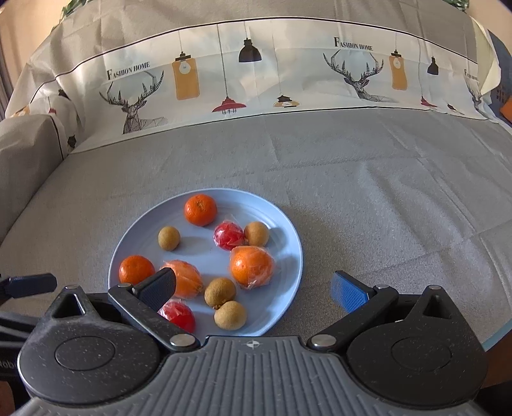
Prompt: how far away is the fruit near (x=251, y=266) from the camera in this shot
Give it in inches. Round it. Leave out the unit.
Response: 8

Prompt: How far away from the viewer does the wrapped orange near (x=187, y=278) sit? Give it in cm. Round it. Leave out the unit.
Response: 21

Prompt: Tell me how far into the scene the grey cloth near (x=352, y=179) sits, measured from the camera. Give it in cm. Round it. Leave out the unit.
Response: 33

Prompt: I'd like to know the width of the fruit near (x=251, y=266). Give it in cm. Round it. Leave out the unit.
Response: 4

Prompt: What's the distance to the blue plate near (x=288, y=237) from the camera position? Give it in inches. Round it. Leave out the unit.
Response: 9

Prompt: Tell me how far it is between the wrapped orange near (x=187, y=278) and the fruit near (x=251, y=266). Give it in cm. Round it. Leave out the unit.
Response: 6

